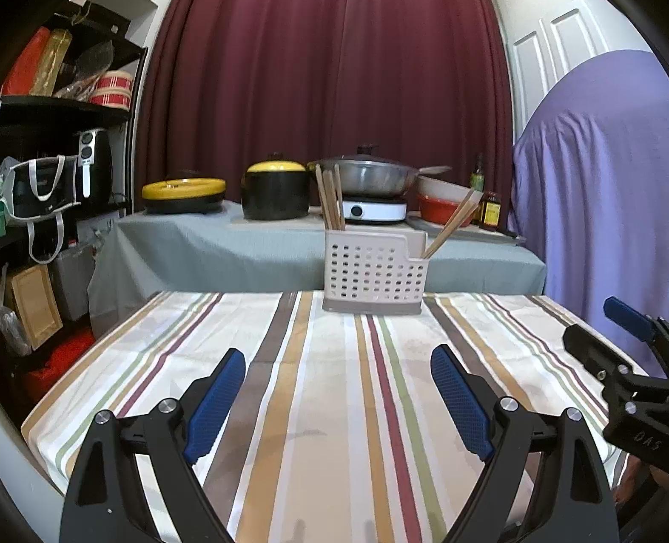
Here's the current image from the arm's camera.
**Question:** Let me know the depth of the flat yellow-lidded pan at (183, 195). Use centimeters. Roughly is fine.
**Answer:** around 64 cm

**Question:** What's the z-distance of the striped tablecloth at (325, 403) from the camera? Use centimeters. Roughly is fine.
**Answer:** around 26 cm

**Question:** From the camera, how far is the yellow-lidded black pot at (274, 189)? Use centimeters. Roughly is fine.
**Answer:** around 69 cm

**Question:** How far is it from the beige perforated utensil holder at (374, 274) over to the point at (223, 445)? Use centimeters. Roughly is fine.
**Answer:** around 35 cm

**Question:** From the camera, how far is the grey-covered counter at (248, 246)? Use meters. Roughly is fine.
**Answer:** around 0.61 m

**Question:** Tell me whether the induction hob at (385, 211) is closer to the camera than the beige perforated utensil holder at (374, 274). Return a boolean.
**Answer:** false

